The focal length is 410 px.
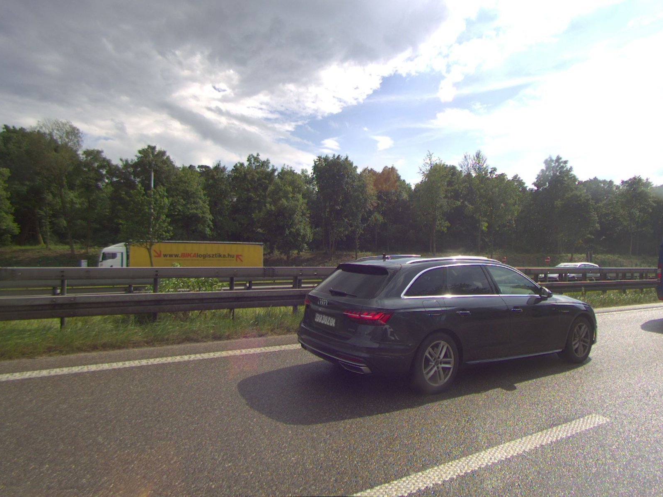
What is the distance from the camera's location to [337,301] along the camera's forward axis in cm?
416

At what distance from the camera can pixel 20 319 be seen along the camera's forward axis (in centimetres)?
661

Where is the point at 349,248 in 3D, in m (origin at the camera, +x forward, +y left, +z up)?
(74.16, -3.27, 0.03)

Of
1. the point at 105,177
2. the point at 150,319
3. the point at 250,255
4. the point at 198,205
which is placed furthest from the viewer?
the point at 105,177

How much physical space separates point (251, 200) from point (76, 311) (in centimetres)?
5345

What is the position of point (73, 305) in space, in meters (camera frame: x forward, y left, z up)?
(6.04, 3.82, -0.81)

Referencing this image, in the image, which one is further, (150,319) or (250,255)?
(250,255)

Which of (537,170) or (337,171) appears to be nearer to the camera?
(337,171)

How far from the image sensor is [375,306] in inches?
160

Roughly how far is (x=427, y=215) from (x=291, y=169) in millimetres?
22700

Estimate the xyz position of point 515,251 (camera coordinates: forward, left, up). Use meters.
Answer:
(71.14, -32.14, -0.47)

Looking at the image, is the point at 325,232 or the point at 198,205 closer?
the point at 198,205

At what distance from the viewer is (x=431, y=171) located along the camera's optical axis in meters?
63.6

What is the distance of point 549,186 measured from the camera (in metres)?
77.2

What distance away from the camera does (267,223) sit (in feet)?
182

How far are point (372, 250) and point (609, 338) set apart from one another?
61.5 metres

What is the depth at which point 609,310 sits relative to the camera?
11.0 m

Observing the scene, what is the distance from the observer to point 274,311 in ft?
25.7

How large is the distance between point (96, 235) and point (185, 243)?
1306 inches

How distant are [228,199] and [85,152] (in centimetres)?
1965

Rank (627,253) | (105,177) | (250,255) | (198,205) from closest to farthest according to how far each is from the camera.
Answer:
(250,255), (198,205), (105,177), (627,253)

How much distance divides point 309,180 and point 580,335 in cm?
6240

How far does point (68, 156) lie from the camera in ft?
171
